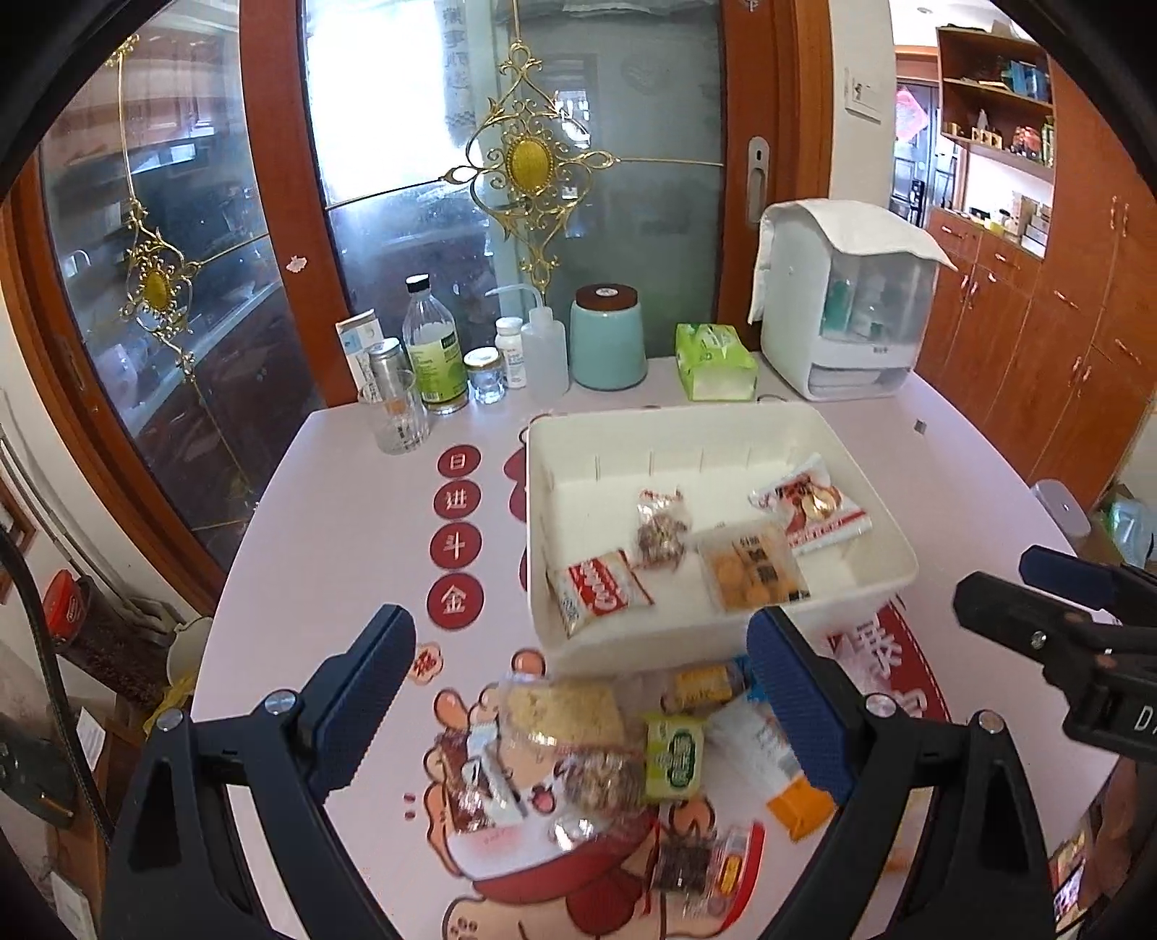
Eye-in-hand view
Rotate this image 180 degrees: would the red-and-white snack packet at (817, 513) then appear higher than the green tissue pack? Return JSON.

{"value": "yes"}

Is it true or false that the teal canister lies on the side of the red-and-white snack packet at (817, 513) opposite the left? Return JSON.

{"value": "false"}

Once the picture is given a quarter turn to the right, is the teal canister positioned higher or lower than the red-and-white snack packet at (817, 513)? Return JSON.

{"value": "higher"}

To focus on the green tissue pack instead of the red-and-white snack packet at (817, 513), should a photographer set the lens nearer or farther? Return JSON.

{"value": "farther"}

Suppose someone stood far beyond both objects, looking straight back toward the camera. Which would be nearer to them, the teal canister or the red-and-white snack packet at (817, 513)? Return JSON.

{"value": "the teal canister"}

